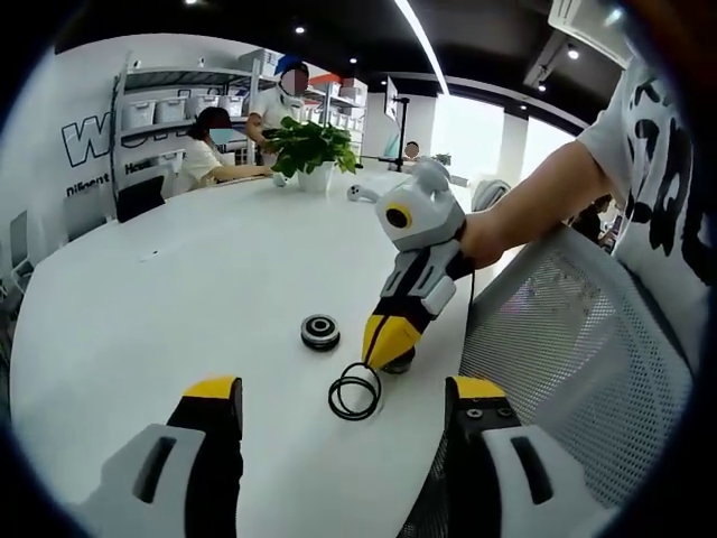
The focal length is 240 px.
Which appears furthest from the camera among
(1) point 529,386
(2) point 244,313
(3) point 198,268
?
(3) point 198,268

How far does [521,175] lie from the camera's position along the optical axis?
3.890m

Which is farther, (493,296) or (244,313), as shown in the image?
(493,296)

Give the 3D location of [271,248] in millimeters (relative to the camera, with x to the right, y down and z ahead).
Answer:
(-161, -47, 444)

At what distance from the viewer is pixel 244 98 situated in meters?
1.780

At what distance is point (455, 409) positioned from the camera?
7.6cm

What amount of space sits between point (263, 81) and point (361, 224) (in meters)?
2.656

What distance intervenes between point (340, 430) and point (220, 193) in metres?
0.993

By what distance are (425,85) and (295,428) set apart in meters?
5.938

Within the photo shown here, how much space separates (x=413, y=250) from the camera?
24.4cm

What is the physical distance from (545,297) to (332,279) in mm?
303

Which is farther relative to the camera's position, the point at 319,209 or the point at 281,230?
the point at 319,209

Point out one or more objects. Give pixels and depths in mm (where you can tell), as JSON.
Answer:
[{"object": "metal wheel", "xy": [320, 332], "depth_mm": 243}, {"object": "mesh chair", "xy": [560, 336]}, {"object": "potted plant", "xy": [314, 147], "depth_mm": 749}]

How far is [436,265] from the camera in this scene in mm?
199

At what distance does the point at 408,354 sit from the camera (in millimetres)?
227

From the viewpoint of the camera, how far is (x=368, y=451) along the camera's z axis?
0.153 m

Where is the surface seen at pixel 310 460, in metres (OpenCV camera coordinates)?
(-0.034, 0.148, 0.142)

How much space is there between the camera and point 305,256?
0.426 meters
